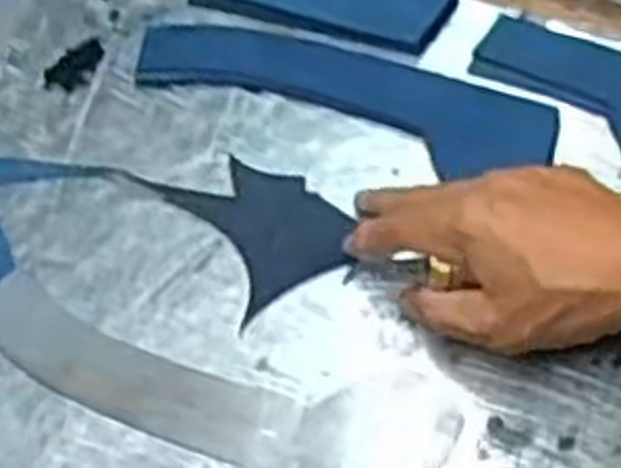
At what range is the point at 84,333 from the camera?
1.945 ft

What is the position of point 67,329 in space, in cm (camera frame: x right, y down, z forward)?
(-11.1, 4.3, 59.5)

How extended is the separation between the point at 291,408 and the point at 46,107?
0.233 m

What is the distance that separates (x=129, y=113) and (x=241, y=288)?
135 mm

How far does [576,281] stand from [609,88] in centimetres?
17.6

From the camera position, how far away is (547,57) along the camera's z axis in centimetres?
65.0

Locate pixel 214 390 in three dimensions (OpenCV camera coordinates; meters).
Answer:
(-0.042, 0.069, 0.569)

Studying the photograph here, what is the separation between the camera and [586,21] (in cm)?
66.5

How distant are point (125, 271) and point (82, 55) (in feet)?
0.497

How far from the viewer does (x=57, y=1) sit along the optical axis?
725mm

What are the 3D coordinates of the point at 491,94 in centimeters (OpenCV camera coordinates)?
(9.4, -7.2, 63.9)

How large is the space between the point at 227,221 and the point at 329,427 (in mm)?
126

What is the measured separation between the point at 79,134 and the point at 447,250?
234 mm

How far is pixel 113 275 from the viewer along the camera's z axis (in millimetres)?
612

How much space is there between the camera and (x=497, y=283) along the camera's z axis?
1.680 feet

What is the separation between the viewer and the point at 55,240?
62.8 centimetres

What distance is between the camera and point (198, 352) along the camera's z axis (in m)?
0.581

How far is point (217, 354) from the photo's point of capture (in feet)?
1.900
